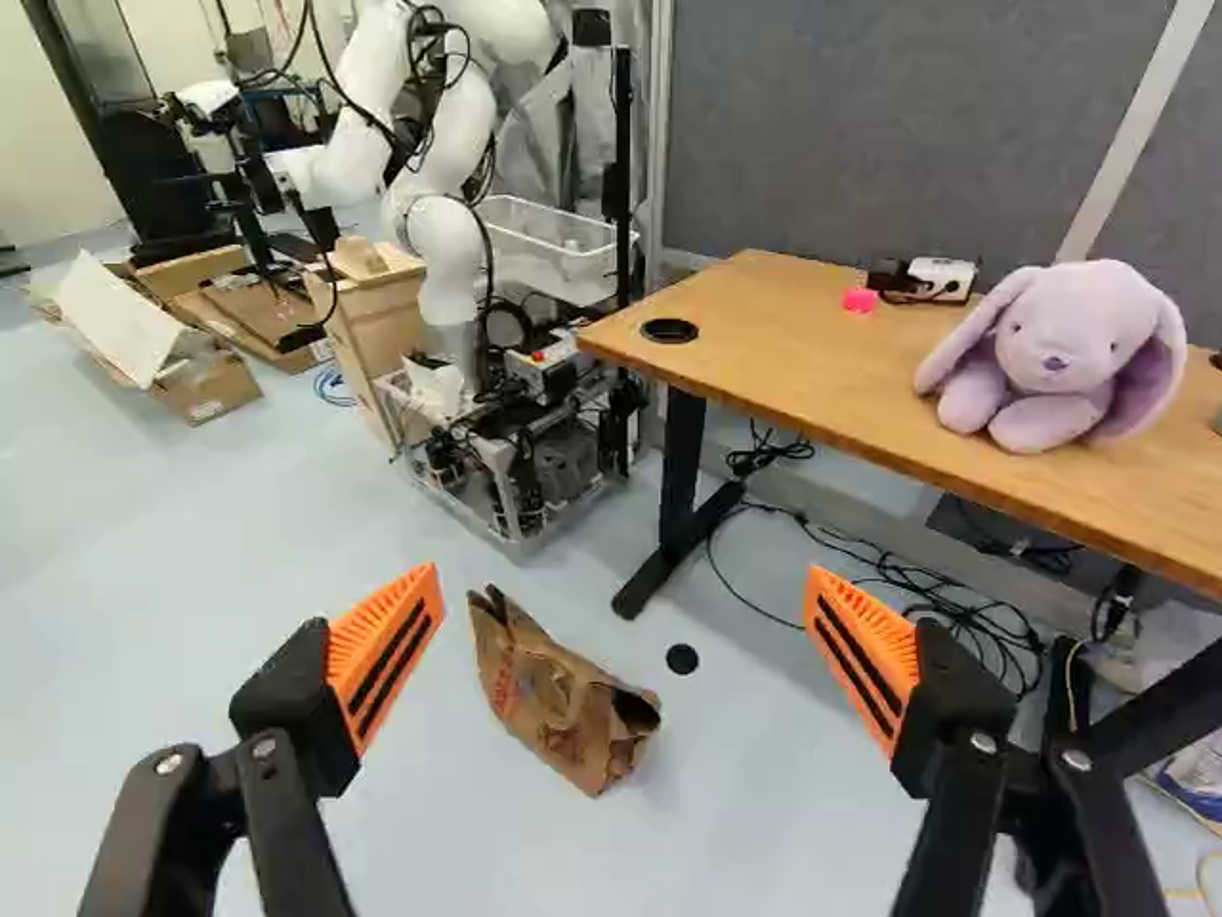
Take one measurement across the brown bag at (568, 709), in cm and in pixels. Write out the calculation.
Real size ~ 35.0 cm
Edge pixels: (474, 646), (638, 757)
Apparent size = sqrt((638 - 474)**2 + (757 - 646)**2) = 198 px
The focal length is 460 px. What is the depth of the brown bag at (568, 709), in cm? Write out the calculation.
Depth = focal length * real size / apparent size = 460 * 35.0 / 198 = 81.3 cm
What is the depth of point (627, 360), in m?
0.65
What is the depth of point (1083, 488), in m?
0.43
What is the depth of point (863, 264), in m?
0.92
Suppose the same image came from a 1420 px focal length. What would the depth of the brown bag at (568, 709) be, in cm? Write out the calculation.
Depth = focal length * real size / apparent size = 1420 * 35.0 / 198 = 251.0 cm
